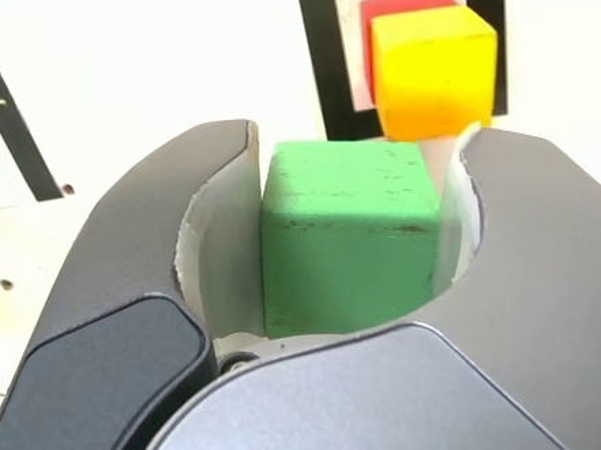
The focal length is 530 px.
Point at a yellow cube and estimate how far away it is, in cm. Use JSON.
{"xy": [434, 55], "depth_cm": 19.2}
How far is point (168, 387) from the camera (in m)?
0.062
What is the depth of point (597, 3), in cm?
25.3
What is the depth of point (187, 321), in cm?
6.9
